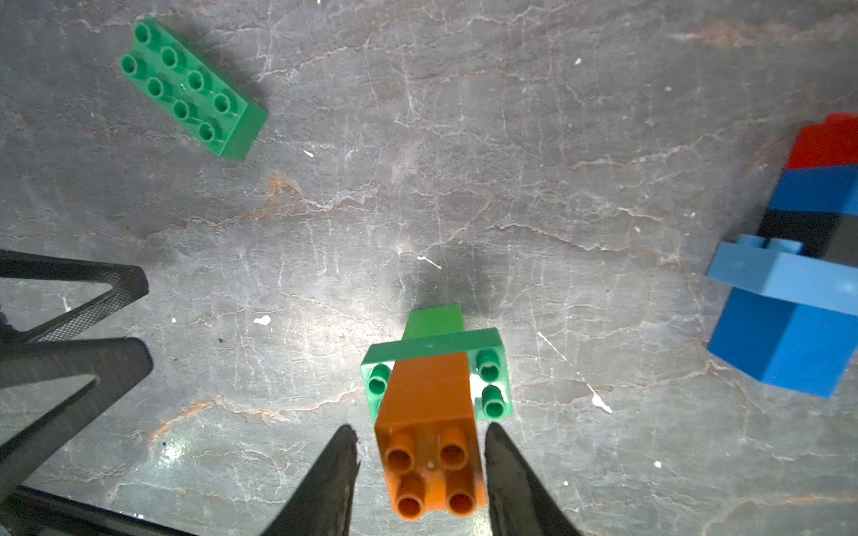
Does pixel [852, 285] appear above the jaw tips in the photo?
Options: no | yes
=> yes
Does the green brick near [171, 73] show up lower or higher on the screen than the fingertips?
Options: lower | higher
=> higher
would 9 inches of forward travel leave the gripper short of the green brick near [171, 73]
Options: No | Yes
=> No
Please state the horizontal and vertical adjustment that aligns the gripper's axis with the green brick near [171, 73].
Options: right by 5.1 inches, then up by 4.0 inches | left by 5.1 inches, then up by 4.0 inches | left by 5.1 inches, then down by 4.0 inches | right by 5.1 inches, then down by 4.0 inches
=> left by 5.1 inches, then up by 4.0 inches
